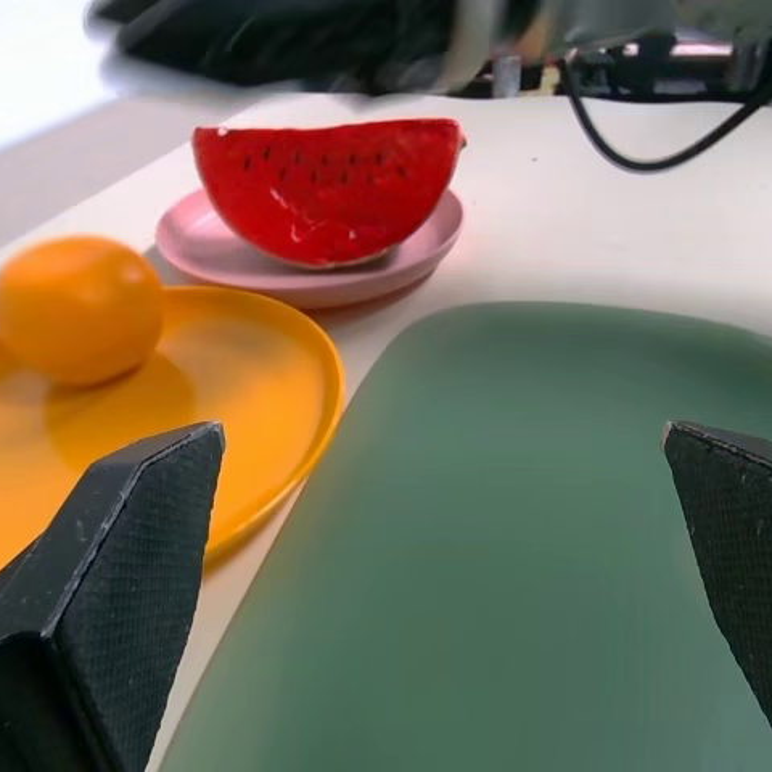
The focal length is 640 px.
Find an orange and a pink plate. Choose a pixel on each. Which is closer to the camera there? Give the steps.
Orange: at (76, 306), depth ~ 27.0 cm
Pink plate: at (258, 267), depth ~ 38.5 cm
Compare the depths: 27.0 < 38.5
Closer: orange
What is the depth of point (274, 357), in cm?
30.4
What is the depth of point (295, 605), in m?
0.202
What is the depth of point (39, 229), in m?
0.467
